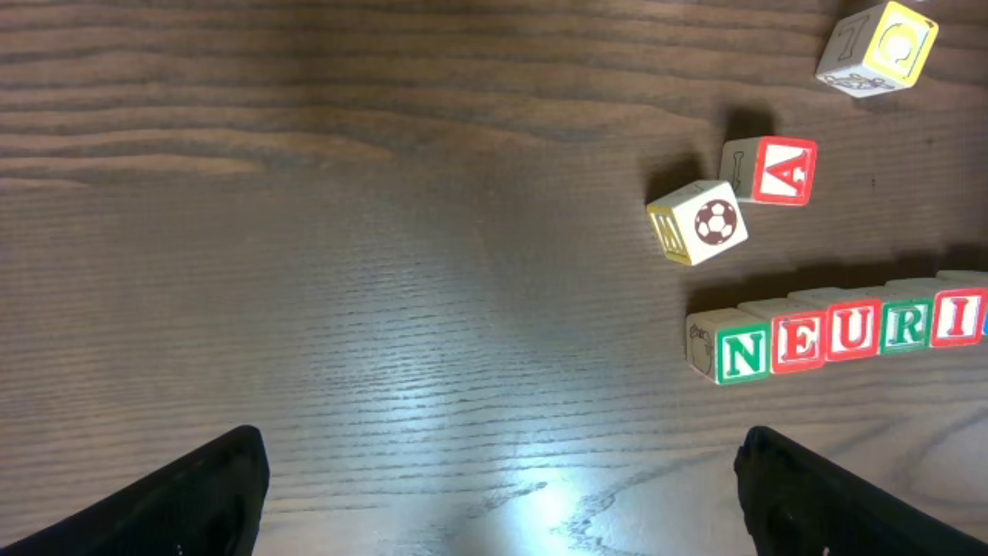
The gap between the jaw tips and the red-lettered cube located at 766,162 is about 20 centimeters.
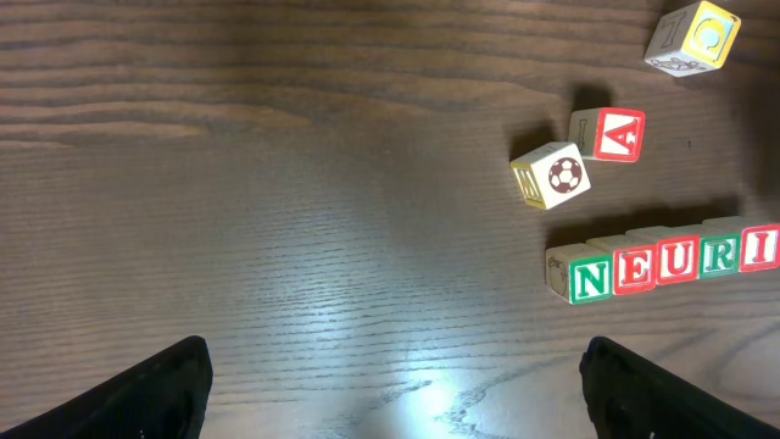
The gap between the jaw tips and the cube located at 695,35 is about 26 centimeters.
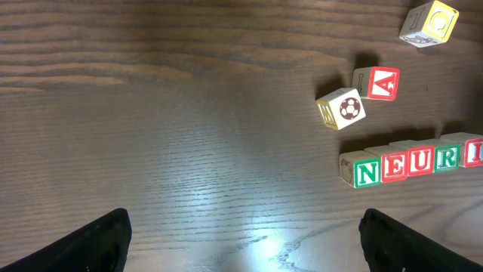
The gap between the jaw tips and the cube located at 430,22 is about 26 centimeters.
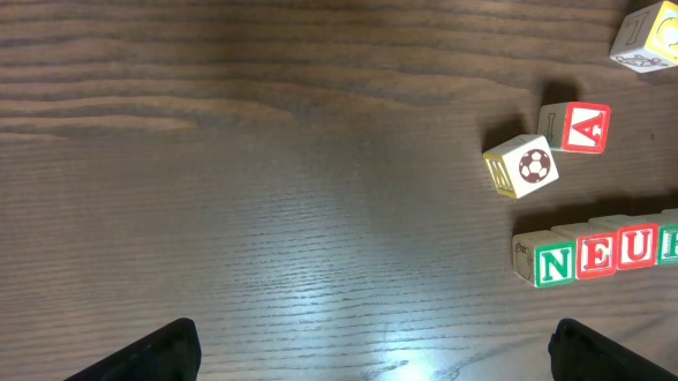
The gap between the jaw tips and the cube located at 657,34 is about 26 centimeters.
